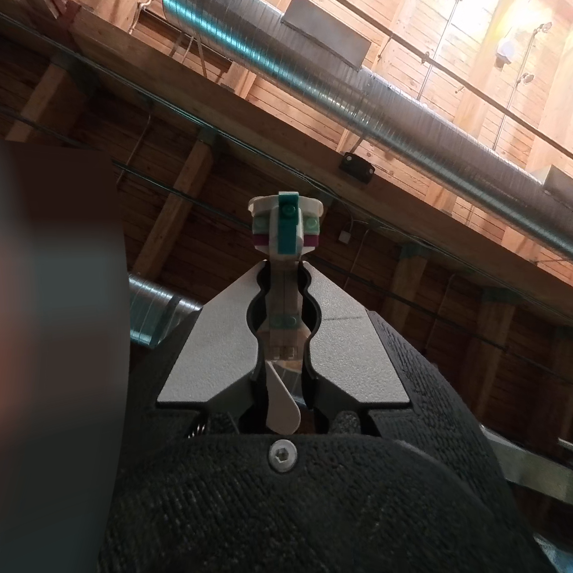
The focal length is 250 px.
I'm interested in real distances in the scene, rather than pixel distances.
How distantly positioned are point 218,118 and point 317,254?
1.561 metres

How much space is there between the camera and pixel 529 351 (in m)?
3.258

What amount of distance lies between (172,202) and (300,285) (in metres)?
2.406

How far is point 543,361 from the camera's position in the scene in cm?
329.4

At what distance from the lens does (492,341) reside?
2.851 m

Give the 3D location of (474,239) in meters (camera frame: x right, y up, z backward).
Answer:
(1.889, 0.476, -2.485)

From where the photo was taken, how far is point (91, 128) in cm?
233.4

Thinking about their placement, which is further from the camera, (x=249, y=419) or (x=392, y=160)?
(x=392, y=160)

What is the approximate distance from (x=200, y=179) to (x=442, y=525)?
2.677 meters

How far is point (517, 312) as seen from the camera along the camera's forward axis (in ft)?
10.599

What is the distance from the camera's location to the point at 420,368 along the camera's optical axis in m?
0.073

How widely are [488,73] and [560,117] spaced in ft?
4.264

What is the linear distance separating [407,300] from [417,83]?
2.805 meters

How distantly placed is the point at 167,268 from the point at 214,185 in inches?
38.03

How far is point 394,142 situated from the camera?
2.107m

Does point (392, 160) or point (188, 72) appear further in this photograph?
point (392, 160)

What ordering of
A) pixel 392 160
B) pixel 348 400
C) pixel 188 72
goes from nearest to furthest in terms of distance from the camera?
1. pixel 348 400
2. pixel 188 72
3. pixel 392 160

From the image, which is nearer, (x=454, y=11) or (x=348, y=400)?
(x=348, y=400)

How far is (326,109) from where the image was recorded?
2.066 metres

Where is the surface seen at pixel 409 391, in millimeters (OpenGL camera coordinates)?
(33, -28, -67)

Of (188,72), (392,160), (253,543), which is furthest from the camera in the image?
(392,160)

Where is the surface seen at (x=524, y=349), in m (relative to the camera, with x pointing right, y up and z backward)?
(3.104, -0.810, -3.243)

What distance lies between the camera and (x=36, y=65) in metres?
2.274
